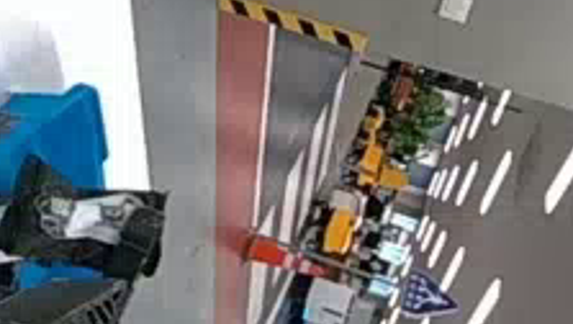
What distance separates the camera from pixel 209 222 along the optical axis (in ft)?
13.318

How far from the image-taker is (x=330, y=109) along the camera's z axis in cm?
737.0

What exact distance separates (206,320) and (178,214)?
1727mm

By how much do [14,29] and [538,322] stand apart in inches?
196.01

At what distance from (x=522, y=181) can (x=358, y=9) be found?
4847mm

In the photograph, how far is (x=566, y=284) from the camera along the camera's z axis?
4320 millimetres

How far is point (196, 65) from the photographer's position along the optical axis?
2.928 m

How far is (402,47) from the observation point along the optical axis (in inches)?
103.35

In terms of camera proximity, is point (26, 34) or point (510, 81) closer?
point (26, 34)

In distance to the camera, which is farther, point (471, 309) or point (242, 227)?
point (471, 309)

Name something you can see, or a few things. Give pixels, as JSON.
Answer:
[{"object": "held packet", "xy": [86, 214]}]

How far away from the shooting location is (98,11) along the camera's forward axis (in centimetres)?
66.1

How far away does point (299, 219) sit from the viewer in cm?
787.4

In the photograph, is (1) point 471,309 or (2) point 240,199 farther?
(1) point 471,309

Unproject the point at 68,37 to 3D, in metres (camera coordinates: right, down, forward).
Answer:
(-0.242, -0.140, 0.629)

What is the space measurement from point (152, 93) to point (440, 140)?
9677 mm

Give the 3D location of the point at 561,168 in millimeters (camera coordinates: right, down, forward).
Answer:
(2693, 65, 5257)

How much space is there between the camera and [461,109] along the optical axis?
35.828 feet
